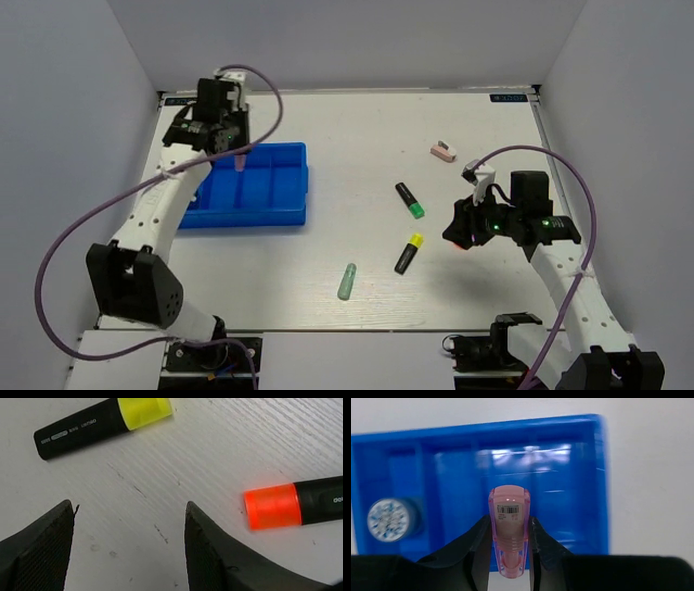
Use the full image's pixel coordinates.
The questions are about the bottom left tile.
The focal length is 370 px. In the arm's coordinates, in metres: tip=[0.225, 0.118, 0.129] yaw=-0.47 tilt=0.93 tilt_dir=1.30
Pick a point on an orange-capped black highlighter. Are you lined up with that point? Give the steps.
Orange-capped black highlighter: pixel (333, 498)
Spot straight below the gripper: (176, 494)
Gap right in the picture ≈ 0.099 m
Gap up in the picture ≈ 0.001 m
Picture right, in the arm's axes = (cos(yaw), sin(yaw)) = (cos(-0.47), sin(-0.47)) = (0.892, -0.453)
Picture up, in the arm's axes = (-sin(yaw), cos(yaw)) = (0.453, 0.892)
Move = gap right × picture right + gap up × picture up = 0.099 × (0.892, -0.453) + 0.001 × (0.453, 0.892) = (0.089, -0.044) m
New position = tip + move = (0.225, 0.118) + (0.089, -0.044) = (0.314, 0.074) m
Distance to move = √(0.089² + (-0.044)²) = 0.099 m
Lined up (within 0.02 m)? 0.099 ≥ 0.02, so no
